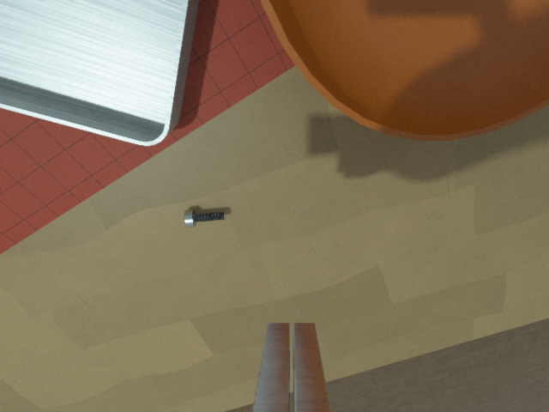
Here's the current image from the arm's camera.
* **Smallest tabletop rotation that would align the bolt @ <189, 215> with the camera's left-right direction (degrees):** 3
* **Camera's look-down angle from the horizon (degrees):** 62
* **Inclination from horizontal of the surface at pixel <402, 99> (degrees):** 47
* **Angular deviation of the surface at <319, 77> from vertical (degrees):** 21
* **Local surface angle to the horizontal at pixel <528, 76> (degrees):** 59
